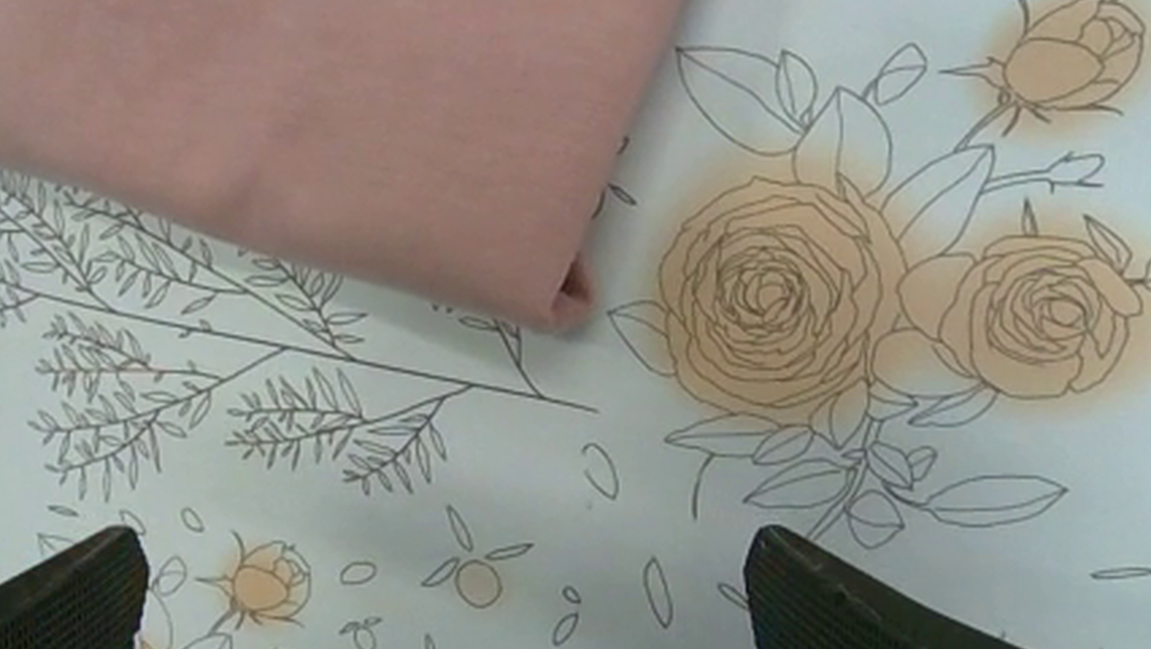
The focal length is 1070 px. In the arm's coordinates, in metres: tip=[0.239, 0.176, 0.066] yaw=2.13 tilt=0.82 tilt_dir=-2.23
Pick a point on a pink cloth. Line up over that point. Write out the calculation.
Pink cloth: at (328, 9)
Going straight down, the gripper lands at: (545, 486)
Gap right in the picture ≈ -0.032 m
Gap up in the picture ≈ 0.083 m
Picture right, in the arm's axes = (cos(yaw), sin(yaw)) = (cos(2.13), sin(2.13)) = (-0.531, 0.848)
Picture up, in the arm's axes = (-sin(yaw), cos(yaw)) = (-0.848, -0.531)
Move = gap right · picture right + gap up · picture up = -0.032 · (-0.531, 0.848) + 0.083 · (-0.848, -0.531) = (-0.053, -0.071) m
Goal = tip + move = (0.239, 0.176) + (-0.053, -0.071) = (0.186, 0.105) m
Distance to move = √((-0.053)² + (-0.071)²) = 0.089 m
Lined up before moving (within 0.02 m)? 0.089 ≥ 0.02, so no
